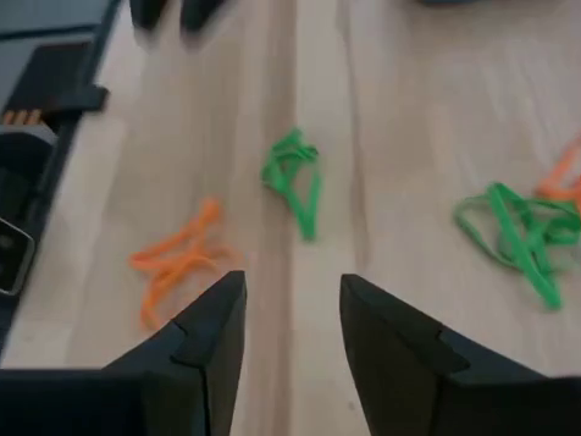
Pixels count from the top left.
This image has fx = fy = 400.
| estimated depth of the point at (564,246) | 23.8 cm. |
| lens-to-point at (470,222) distance | 25.1 cm. |
| measured depth of the point at (491,191) | 24.8 cm. |
| distance from camera to the point at (265,303) | 23.8 cm. |
| the point at (76,225) z-depth | 27.6 cm. |
| the point at (275,386) z distance from camera | 21.5 cm. |
